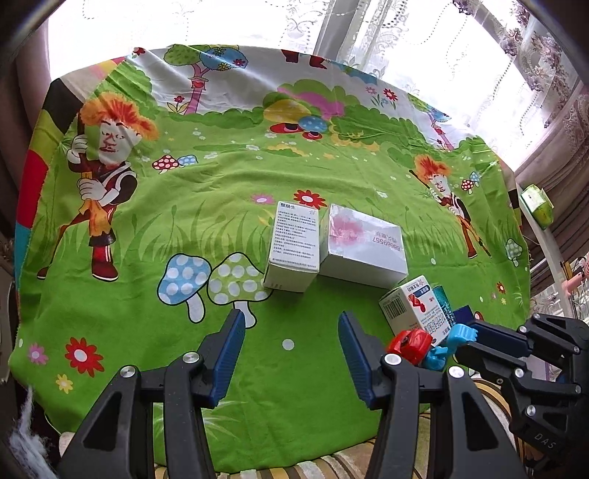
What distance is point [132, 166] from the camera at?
Close to 22.2 cm.
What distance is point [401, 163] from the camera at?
Close to 39.3 cm.
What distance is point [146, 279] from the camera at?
Close to 16.8 cm.
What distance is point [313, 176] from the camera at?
Close to 29.7 cm.
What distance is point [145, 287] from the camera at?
Close to 16.3 cm.
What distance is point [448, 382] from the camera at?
Close to 5.7 cm.
